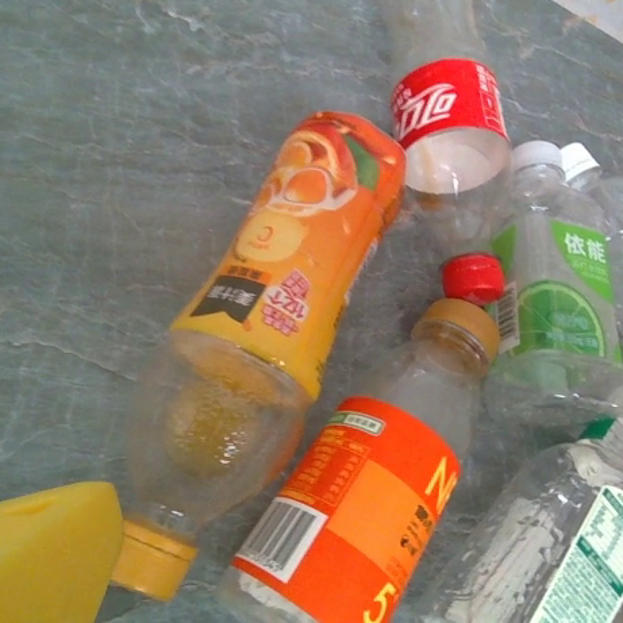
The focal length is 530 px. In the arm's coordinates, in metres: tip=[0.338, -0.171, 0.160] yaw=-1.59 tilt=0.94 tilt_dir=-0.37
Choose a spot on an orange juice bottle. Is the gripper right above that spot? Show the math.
Orange juice bottle: at (227, 389)
Where the gripper would land: (235, 516)
Offset right in the image: about -0.017 m
Offset up in the image: about 0.039 m
Image right, in the arm's axes = (cos(yaw), sin(yaw)) = (cos(-1.59), sin(-1.59)) = (-0.019, -1.000)
Image up, in the arm's axes = (-sin(yaw), cos(yaw)) = (1.000, -0.019)
Move = offset right * image right + offset up * image up = -0.017 * (-0.019, -1.000) + 0.039 * (1.000, -0.019) = (0.039, 0.016) m
Target = tip + move = (0.338, -0.171) + (0.039, 0.016) = (0.377, -0.155) m
Distance to move = sqrt(0.039^2 + 0.016^2) = 0.042 m
Lined up (within 0.02 m)? 0.042 >= 0.02, so no
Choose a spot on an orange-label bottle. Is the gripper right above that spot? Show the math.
Orange-label bottle: at (273, 299)
Where the gripper would land: (235, 516)
Offset right in the image: about -0.003 m
Offset up in the image: about 0.072 m
Image right, in the arm's axes = (cos(yaw), sin(yaw)) = (cos(-1.59), sin(-1.59)) = (-0.019, -1.000)
Image up, in the arm's axes = (-sin(yaw), cos(yaw)) = (1.000, -0.019)
Move = offset right * image right + offset up * image up = -0.003 * (-0.019, -1.000) + 0.072 * (1.000, -0.019) = (0.072, 0.002) m
Target = tip + move = (0.338, -0.171) + (0.072, 0.002) = (0.410, -0.169) m
Distance to move = sqrt(0.072^2 + 0.002^2) = 0.072 m
Lined up (within 0.02 m)? 0.072 >= 0.02, so no
